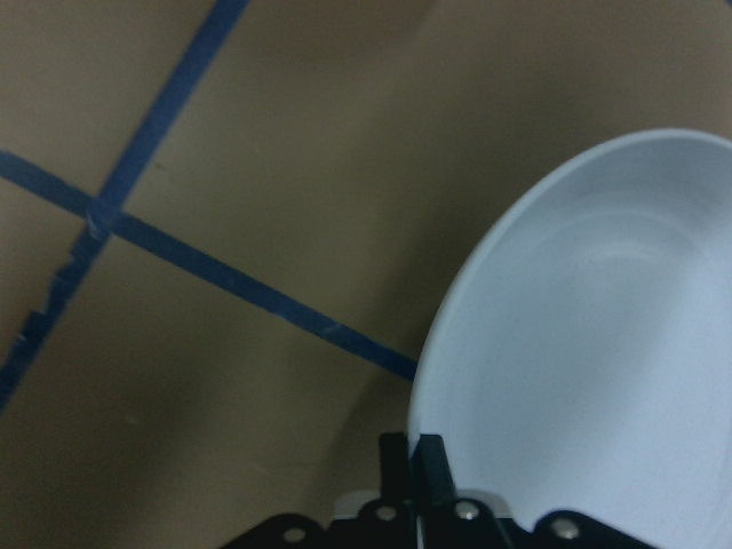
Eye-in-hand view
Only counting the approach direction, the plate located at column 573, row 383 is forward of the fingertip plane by 0.055 m.
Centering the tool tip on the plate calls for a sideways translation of 0.071 m right.
